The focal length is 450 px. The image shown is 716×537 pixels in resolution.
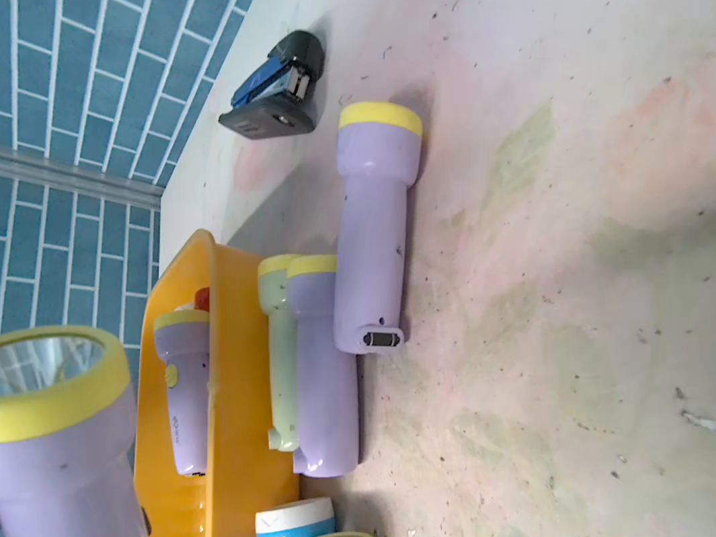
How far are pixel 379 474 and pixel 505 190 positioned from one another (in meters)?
0.162

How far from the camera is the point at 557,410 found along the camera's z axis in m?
0.169

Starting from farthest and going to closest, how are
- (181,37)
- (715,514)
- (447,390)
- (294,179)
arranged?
(181,37)
(294,179)
(447,390)
(715,514)

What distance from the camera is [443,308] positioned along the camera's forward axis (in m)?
0.233

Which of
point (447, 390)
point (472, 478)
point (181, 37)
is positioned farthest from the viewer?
point (181, 37)

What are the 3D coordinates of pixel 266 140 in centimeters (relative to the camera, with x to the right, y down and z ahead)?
(-8.7, -11.4, 47.4)

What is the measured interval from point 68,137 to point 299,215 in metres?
0.604

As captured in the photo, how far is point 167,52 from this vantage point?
2.208 ft

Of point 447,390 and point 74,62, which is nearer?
point 447,390

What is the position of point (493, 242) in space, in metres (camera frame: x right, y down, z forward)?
(0.065, -0.010, 0.211)

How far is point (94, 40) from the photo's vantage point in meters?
0.652

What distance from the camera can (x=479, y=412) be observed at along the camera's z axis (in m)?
0.201

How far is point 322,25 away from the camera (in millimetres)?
401

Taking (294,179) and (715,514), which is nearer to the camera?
(715,514)

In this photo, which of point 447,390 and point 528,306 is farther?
point 447,390

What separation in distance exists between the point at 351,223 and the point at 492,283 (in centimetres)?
8.3

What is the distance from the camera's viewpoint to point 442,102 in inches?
10.17

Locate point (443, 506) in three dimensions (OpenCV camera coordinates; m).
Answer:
(0.042, 0.110, 0.209)

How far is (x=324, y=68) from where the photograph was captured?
1.269 feet

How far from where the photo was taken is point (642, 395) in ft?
0.474

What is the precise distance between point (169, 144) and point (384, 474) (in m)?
0.735

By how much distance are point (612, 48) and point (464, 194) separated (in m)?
0.083

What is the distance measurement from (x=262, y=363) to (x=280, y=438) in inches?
2.11
